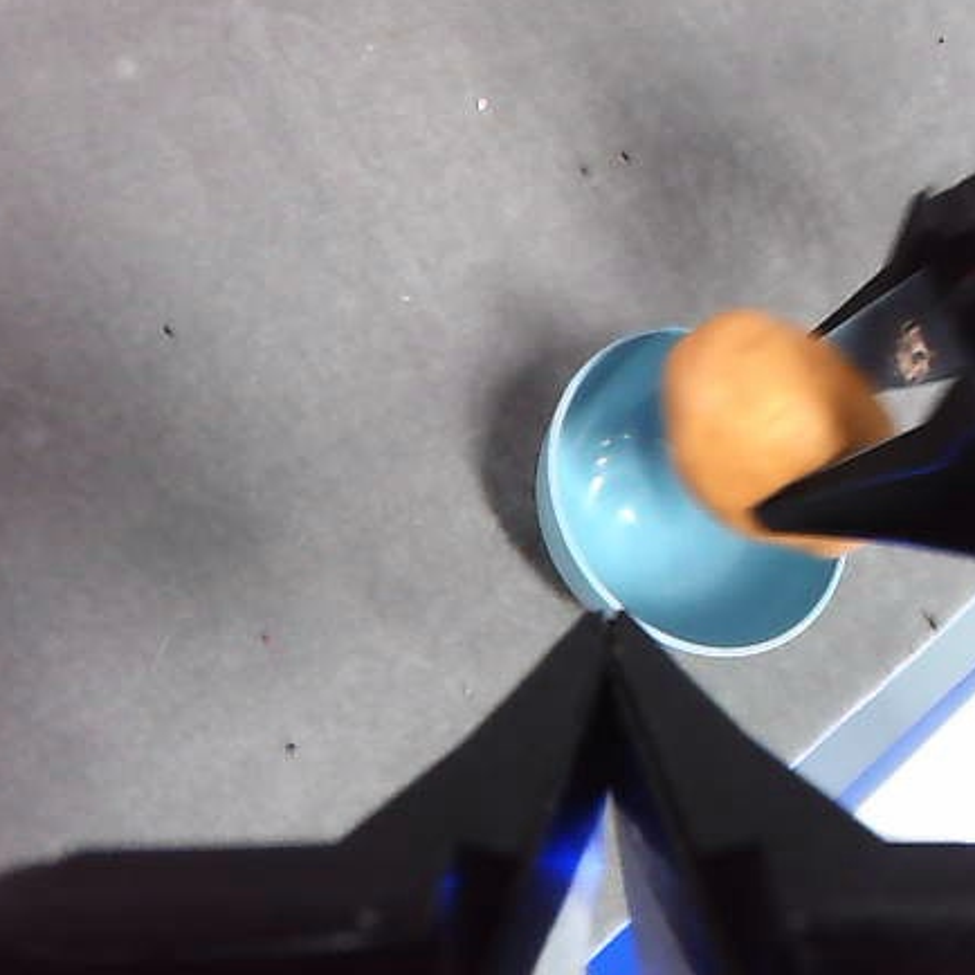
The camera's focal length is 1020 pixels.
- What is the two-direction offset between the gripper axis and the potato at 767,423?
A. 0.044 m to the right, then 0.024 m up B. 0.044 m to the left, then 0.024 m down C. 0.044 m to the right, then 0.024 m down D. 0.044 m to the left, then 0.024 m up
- C
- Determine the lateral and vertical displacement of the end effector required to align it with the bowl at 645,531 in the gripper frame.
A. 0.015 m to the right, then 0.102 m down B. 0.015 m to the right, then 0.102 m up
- A
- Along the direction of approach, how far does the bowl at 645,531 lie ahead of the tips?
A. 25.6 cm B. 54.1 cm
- A
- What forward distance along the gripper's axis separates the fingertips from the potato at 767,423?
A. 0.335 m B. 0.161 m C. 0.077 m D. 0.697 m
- B
